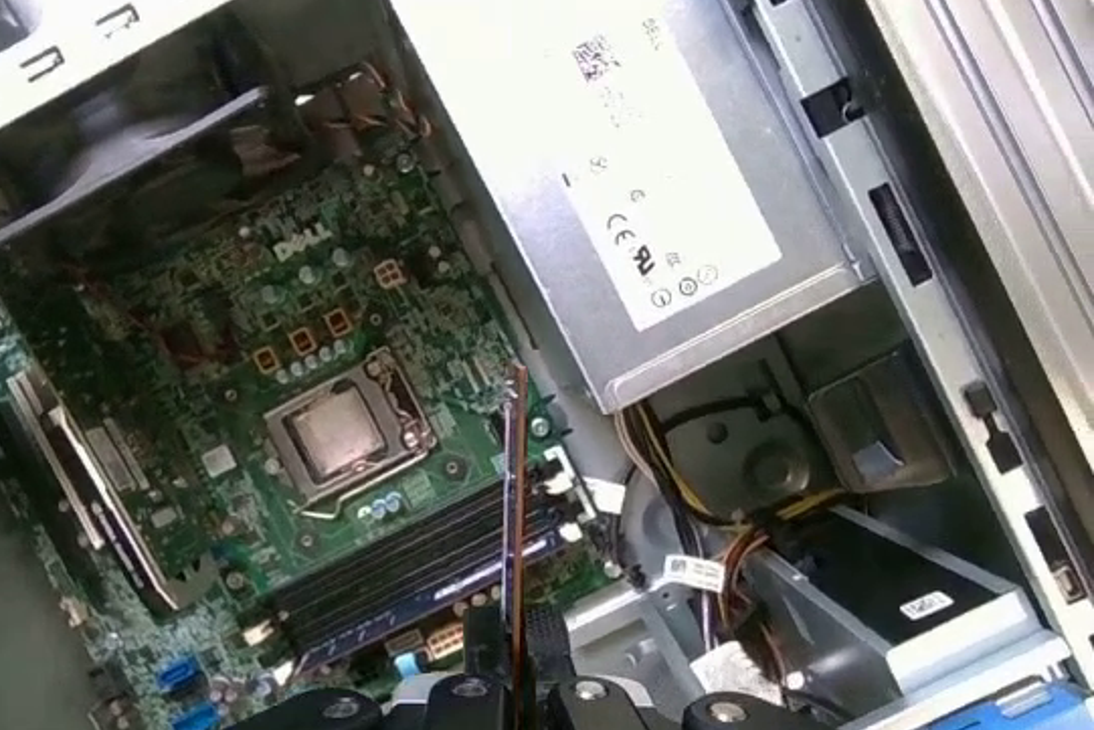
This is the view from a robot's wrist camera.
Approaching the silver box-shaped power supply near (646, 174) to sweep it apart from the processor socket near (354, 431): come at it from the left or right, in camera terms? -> left
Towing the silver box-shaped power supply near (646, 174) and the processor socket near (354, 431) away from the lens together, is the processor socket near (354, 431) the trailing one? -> no
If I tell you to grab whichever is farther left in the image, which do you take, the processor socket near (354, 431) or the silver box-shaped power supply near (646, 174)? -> the processor socket
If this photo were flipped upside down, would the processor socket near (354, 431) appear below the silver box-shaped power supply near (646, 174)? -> no
